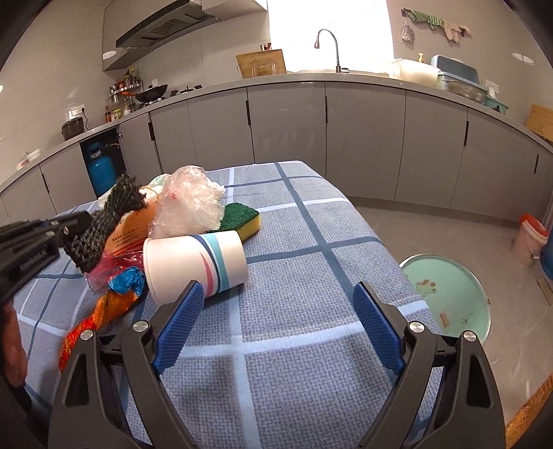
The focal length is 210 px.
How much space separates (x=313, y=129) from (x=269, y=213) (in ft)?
2.986

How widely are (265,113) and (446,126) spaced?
39.86 inches

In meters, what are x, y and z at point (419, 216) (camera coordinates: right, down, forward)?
(0.886, -0.069, 1.114)

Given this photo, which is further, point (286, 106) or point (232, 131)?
point (232, 131)

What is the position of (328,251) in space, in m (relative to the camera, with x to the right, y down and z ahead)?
(0.056, 0.027, 0.231)

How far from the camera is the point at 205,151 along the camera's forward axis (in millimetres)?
1289

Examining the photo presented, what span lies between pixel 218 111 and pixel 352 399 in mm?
1354

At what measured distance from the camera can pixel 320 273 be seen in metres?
0.206

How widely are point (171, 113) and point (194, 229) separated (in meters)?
1.400

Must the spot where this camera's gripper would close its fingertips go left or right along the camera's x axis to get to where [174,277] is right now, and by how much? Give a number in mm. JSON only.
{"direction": "left", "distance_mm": 81}

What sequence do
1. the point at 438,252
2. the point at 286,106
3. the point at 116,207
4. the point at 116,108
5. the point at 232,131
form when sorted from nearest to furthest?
the point at 116,207, the point at 438,252, the point at 286,106, the point at 232,131, the point at 116,108

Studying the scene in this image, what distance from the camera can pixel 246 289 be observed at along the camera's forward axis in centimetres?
19.7

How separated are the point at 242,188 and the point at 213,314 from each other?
26.3cm

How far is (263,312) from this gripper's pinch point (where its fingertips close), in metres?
0.059

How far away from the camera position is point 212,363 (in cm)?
13.2

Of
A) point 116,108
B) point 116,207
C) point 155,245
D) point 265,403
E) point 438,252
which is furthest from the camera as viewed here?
point 116,108

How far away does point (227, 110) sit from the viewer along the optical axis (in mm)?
1093

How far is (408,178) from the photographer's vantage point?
1026mm

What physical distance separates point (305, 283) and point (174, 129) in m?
1.476

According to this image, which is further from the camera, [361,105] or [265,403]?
[361,105]

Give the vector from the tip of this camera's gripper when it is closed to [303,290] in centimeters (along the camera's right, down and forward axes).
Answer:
(2.3, 2.2, 6.1)

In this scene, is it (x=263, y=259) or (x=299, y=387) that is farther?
(x=263, y=259)

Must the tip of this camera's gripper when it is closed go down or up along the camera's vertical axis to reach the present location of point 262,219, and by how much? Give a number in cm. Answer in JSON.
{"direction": "up", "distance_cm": 4.8}

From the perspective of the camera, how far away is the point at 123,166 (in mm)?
1574

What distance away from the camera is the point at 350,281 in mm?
192

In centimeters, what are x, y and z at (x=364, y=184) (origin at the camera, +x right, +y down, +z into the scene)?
(50.3, -24.2, 113.9)

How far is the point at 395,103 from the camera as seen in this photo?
2.703 ft
